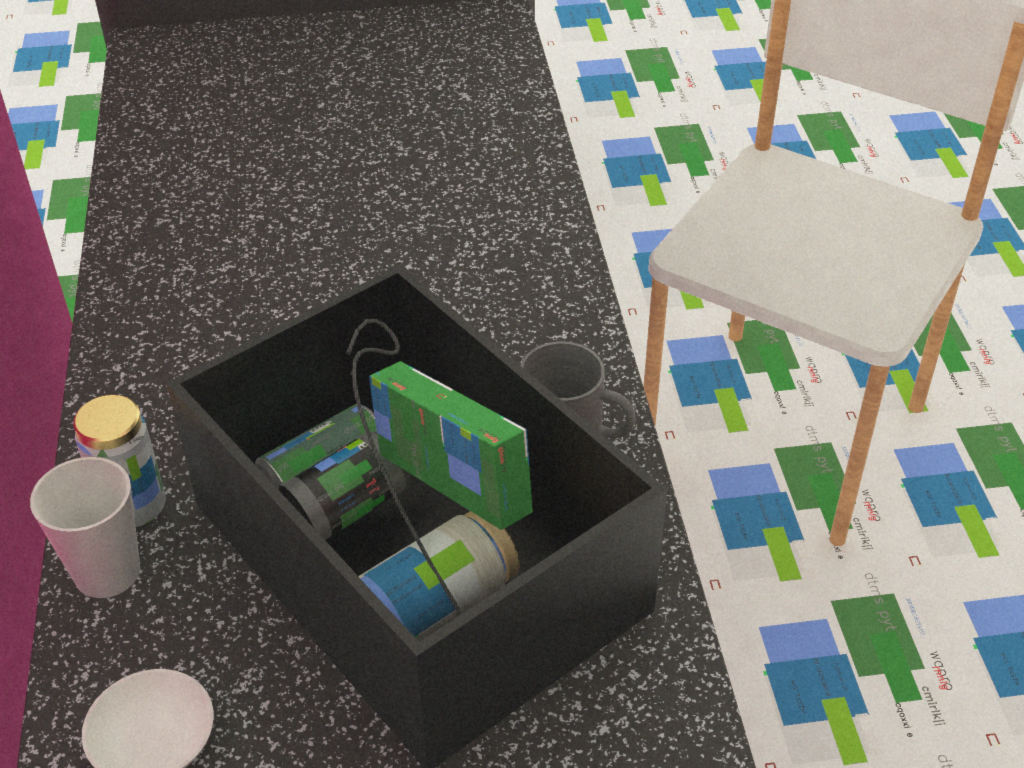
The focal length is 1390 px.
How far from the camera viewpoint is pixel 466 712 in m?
1.151

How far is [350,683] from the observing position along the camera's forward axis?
1.230m

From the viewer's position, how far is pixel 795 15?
7.499ft

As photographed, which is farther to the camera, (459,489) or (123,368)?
(123,368)

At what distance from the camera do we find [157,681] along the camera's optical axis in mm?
1211

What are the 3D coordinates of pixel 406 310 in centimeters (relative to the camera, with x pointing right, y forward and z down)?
(-10.5, 138.9, -7.3)

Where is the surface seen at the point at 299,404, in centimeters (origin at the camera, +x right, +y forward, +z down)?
(-21.0, 137.9, 2.0)

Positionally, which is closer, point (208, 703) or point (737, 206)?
point (208, 703)

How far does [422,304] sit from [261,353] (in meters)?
0.163

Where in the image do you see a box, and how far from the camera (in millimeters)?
(452, 444), 1186 millimeters

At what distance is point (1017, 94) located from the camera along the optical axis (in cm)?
216.0

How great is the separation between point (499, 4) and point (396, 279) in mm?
839

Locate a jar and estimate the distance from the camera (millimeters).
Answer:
(458, 562), 1228 millimeters

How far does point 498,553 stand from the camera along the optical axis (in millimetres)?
1245

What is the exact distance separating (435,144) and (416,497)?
0.606m

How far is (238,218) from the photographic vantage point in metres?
1.704

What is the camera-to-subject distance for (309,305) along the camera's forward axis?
5.213 ft

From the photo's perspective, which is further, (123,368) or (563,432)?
(123,368)

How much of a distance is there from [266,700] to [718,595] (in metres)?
1.267
